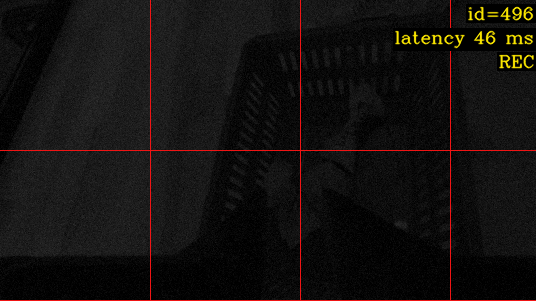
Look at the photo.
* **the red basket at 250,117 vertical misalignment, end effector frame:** Up by 1.9 centimeters.
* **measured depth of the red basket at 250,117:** 16.7 centimeters.
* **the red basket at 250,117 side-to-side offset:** Left by 2.2 centimeters.
